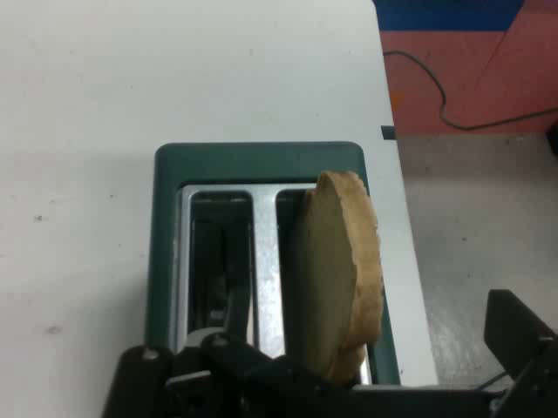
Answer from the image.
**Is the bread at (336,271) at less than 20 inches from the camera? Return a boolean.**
true

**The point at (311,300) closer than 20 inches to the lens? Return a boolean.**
true

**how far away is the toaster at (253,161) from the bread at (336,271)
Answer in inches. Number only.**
4

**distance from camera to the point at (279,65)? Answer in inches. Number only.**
23

